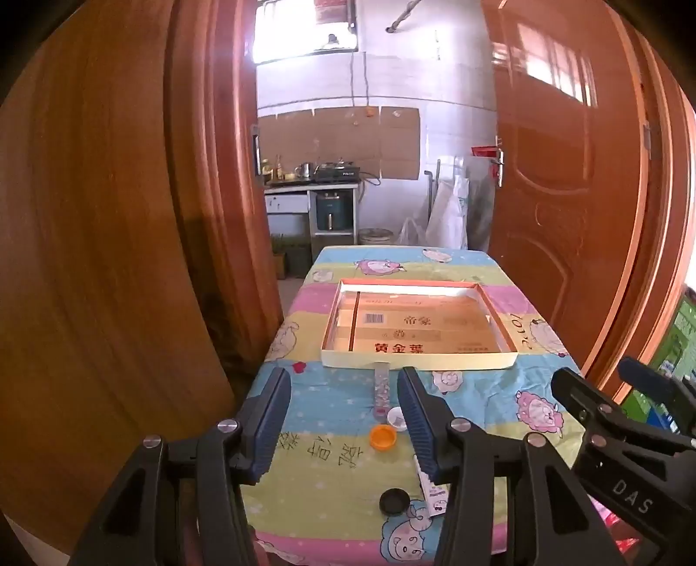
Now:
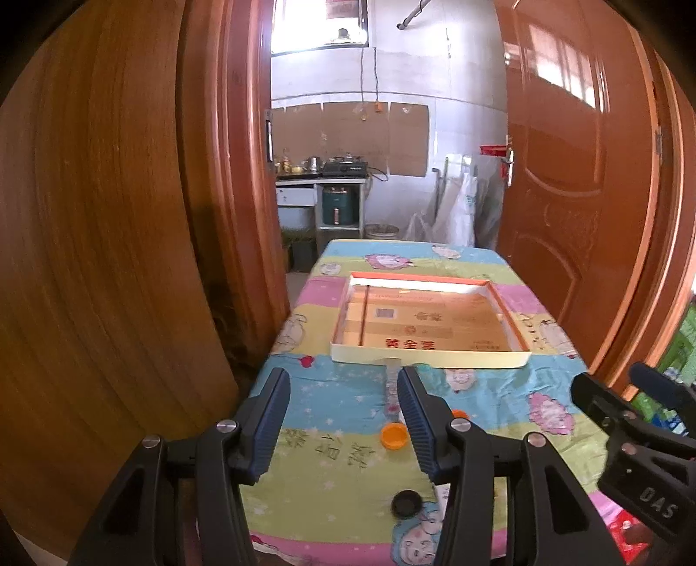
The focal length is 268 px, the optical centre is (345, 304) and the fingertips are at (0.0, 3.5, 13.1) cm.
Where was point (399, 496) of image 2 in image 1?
[386, 494]
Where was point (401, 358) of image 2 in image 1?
[390, 362]
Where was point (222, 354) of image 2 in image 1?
[218, 362]
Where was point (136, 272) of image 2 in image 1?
[134, 289]
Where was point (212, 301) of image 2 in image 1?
[206, 313]
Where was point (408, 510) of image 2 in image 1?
[396, 507]
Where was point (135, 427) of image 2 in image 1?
[134, 429]
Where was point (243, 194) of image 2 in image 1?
[232, 207]
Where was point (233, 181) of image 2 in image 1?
[222, 195]
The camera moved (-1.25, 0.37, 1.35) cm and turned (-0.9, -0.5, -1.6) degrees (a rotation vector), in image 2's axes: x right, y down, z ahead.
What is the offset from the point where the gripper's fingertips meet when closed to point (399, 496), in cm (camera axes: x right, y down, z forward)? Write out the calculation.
In image 1: (386, 494)
Lens distortion: too large to triangulate
Estimated depth ≈ 19.7 cm
Right of the camera ≈ 5.0 cm
Down from the camera ≈ 17.7 cm
Offset = (right, down, depth) - fingertips = (5.0, 17.7, 19.7) - (0.0, 3.5, 13.1) = (5.0, 14.2, 6.6) cm
If I closed now, would that point be between the fingertips? no
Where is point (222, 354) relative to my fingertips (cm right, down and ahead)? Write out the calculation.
In image 1: (218, 362)
Lens distortion: too large to triangulate
Estimated depth ≈ 28.7 cm
Right of the camera ≈ -14.4 cm
Down from the camera ≈ 5.8 cm
Offset = (right, down, depth) - fingertips = (-14.4, 5.8, 28.7) - (0.0, 3.5, 13.1) = (-14.4, 2.3, 15.6) cm
If I closed now, would that point be between the fingertips? no
